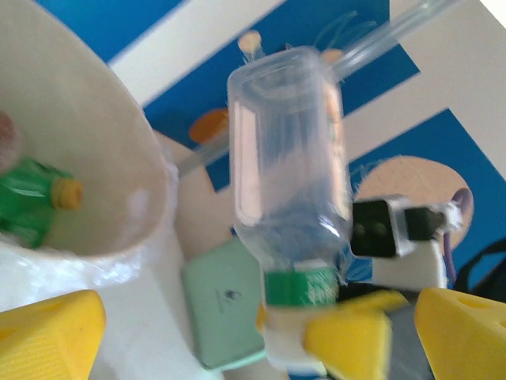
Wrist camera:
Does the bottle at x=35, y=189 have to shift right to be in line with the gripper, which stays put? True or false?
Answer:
True.
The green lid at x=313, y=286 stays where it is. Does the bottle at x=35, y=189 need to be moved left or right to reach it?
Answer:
Right.
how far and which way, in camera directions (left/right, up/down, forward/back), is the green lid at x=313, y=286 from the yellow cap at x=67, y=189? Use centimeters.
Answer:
21.5 centimeters to the right; 4.9 centimeters down; 14.8 centimeters back.
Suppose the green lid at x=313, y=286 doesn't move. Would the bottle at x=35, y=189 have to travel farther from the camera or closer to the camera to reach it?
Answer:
Closer.
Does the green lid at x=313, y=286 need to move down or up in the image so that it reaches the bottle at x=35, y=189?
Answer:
Up.
